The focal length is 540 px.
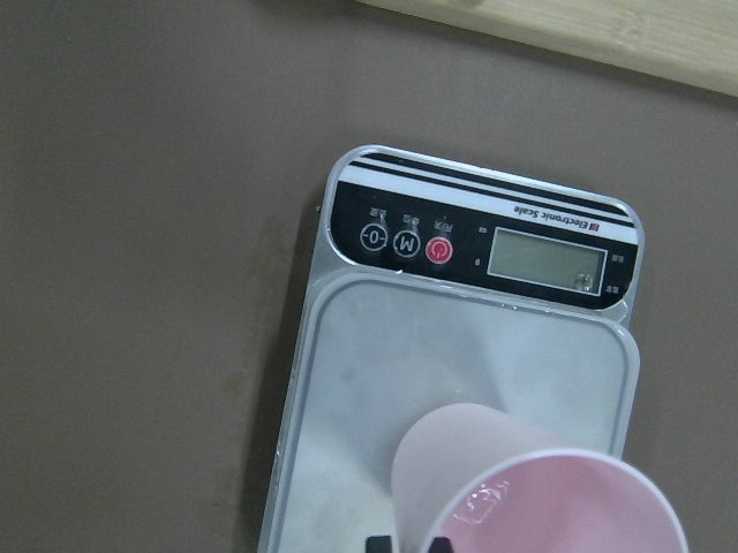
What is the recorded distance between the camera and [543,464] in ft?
0.675

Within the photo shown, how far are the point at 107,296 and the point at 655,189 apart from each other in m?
0.265

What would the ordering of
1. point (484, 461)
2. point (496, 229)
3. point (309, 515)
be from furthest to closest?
point (496, 229), point (309, 515), point (484, 461)

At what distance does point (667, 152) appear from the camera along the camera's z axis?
26.9cm

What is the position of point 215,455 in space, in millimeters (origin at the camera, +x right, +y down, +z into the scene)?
(-70, 80, 244)

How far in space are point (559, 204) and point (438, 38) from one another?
9.5cm

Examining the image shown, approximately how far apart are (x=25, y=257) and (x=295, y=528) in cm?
16.0

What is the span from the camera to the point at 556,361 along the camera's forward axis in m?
0.225

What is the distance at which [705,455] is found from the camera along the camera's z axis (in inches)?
11.04

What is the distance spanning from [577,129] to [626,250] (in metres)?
0.064

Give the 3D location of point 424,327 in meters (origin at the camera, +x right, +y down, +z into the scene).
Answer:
(0.022, 0.019, 0.216)

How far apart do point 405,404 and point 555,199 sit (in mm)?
112

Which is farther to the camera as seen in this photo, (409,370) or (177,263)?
(177,263)

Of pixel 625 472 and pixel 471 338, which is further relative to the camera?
pixel 471 338

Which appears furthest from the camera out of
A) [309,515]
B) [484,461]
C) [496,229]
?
[496,229]

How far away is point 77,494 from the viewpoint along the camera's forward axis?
23.6 centimetres

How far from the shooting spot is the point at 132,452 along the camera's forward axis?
9.39 inches

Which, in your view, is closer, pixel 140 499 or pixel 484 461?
pixel 484 461

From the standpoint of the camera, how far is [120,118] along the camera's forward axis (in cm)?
23.1

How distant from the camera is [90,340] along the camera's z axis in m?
0.234

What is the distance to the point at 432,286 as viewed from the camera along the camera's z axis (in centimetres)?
21.6

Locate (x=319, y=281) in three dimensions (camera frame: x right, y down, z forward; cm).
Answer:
(-2.0, 0.1, 22.0)

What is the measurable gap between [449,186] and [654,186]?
0.377ft
